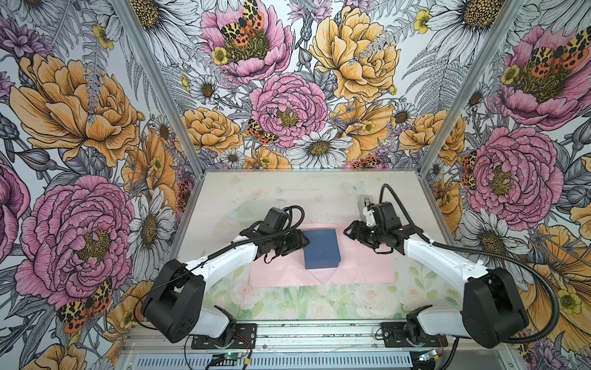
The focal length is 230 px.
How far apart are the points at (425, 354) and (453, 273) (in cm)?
41.6
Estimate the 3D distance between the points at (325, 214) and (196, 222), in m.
0.575
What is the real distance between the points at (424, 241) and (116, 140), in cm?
92.4
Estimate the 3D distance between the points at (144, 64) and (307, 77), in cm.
59.1
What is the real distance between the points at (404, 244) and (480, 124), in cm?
64.0
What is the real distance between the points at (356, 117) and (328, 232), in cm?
53.4
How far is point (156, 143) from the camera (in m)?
0.916
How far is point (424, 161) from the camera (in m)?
1.232
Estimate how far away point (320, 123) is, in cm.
107.9
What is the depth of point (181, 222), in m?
1.095
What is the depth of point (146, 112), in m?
0.867
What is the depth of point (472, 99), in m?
0.931
